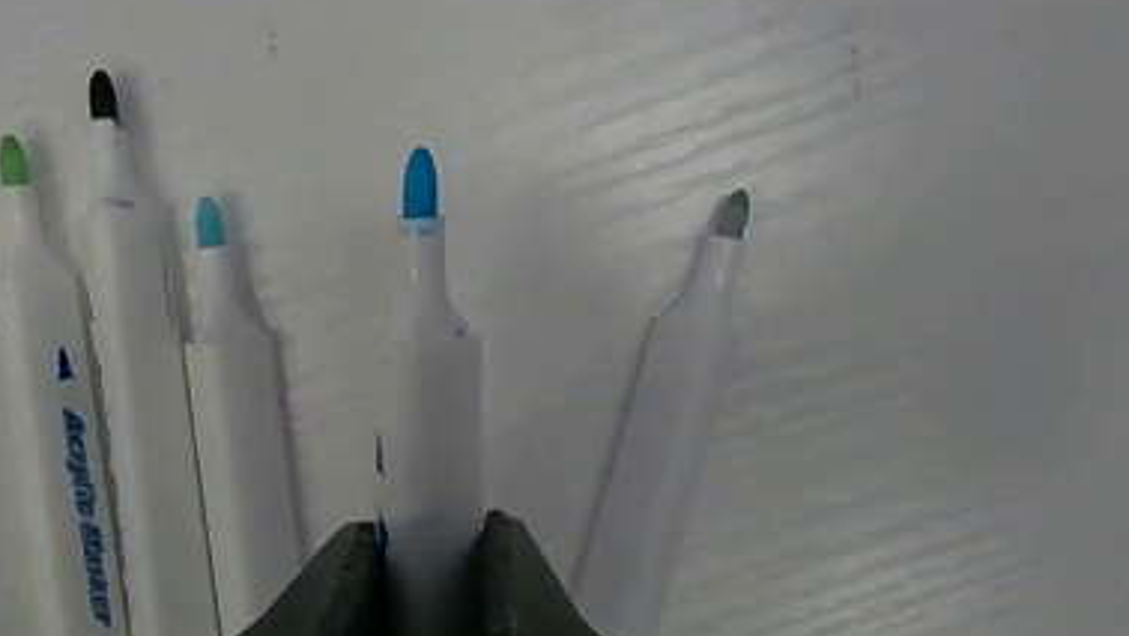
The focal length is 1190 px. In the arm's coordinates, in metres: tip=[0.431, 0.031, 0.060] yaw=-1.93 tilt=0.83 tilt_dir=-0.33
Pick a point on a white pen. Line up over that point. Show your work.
White pen: at (625, 568)
Spot straight below the gripper: (432, 549)
Gap right in the picture ≈ 0.028 m
Gap up in the picture ≈ -0.009 m
Picture right, in the arm's axes = (cos(yaw), sin(yaw)) = (cos(-1.93), sin(-1.93)) = (-0.352, -0.936)
Picture up, in the arm's axes = (-sin(yaw), cos(yaw)) = (0.936, -0.352)
Move = gap right × picture right + gap up × picture up = 0.028 × (-0.352, -0.936) + (-0.009) × (0.936, -0.352) = (-0.018, -0.023) m
Goal = tip + move = (0.431, 0.031) + (-0.018, -0.023) = (0.413, 0.008) m
Distance to move = √((-0.018)² + (-0.023)²) = 0.029 m
Lined up to begin with (within 0.02 m)? 0.029 ≥ 0.02, so no
